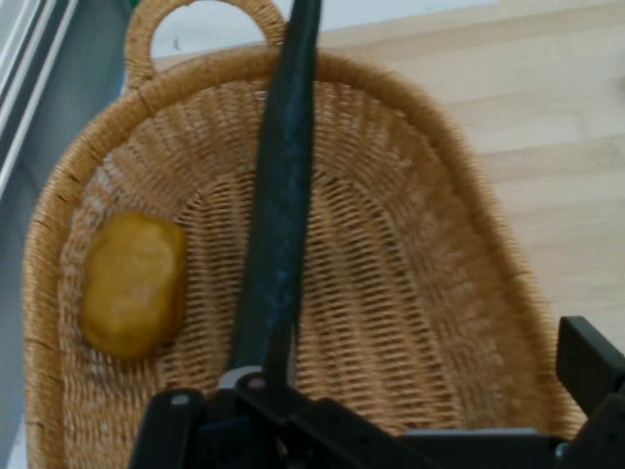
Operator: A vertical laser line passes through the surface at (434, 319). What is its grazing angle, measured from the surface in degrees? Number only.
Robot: 80
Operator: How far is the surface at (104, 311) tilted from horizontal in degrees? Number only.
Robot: 19
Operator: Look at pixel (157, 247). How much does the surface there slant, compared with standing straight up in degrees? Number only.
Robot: 57
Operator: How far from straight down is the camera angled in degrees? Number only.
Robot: 29
